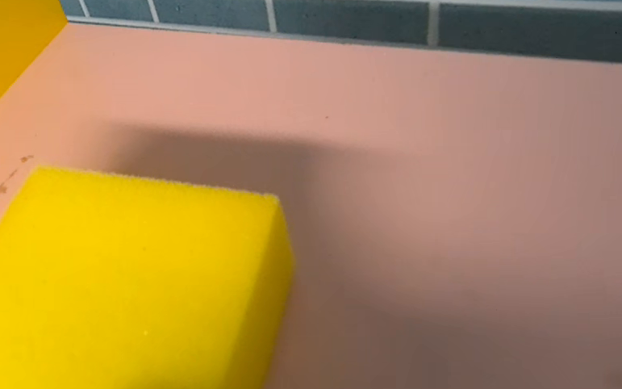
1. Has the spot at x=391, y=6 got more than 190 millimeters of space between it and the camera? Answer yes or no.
Yes
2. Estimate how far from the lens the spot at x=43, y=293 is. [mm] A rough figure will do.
Roughly 103 millimeters.
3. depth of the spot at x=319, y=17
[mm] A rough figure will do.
452 millimeters.
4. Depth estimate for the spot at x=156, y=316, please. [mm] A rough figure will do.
The spot at x=156, y=316 sits about 100 millimeters away.
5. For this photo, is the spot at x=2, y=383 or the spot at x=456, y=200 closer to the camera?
It looks like the spot at x=2, y=383 is nearer.
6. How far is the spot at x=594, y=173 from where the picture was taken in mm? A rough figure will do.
About 161 millimeters from the camera.
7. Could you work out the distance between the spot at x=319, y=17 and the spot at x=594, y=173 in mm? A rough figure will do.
They're about 324 millimeters apart.
